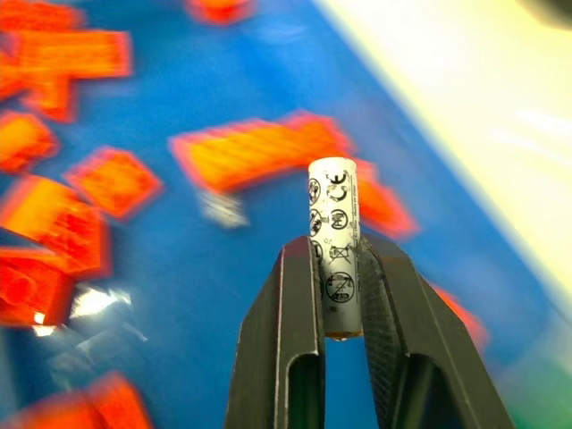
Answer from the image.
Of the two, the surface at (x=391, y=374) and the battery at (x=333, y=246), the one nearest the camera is the surface at (x=391, y=374).
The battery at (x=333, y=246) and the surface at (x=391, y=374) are 3.8 centimeters apart.
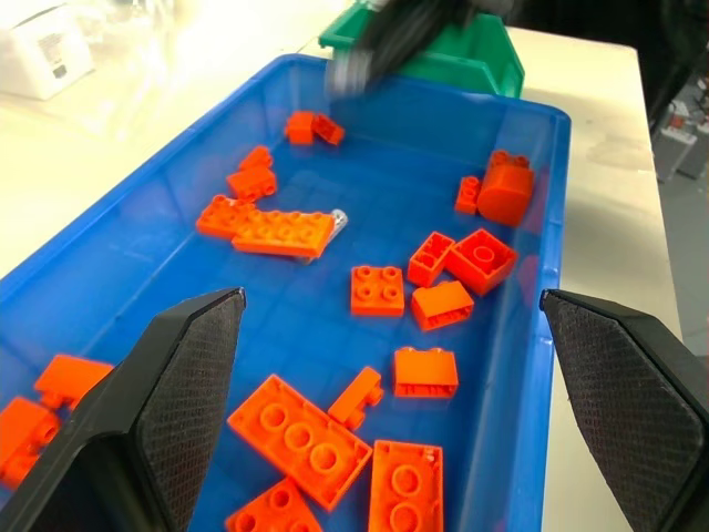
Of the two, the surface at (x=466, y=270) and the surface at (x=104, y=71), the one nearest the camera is the surface at (x=466, y=270).
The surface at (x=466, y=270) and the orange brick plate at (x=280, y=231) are 11.5 centimeters apart.
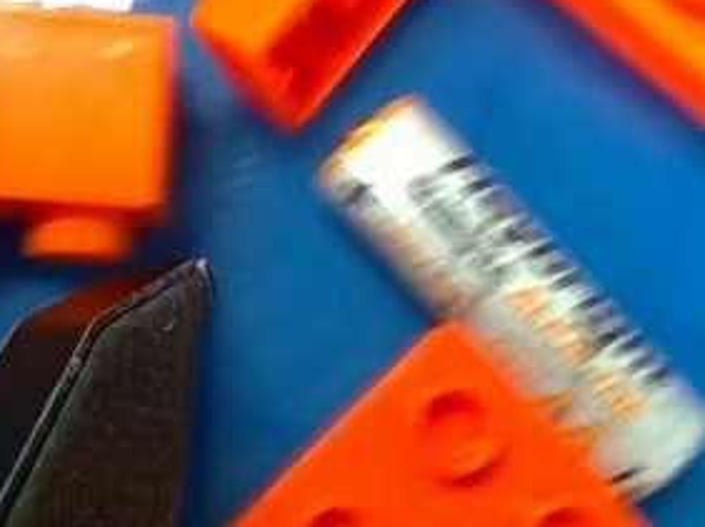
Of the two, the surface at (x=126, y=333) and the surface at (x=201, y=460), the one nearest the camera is the surface at (x=126, y=333).
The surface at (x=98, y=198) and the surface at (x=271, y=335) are 2.6 centimeters apart.
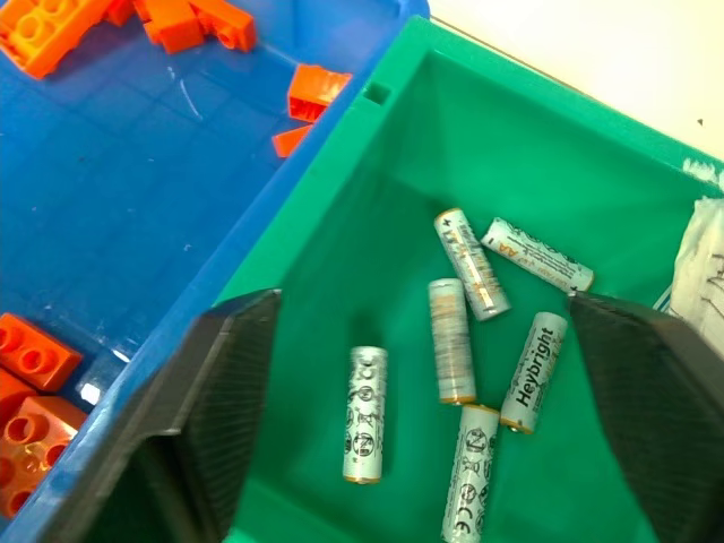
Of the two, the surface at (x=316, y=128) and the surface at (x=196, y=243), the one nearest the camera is the surface at (x=316, y=128).
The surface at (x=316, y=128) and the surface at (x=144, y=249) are 9.9 centimeters apart.
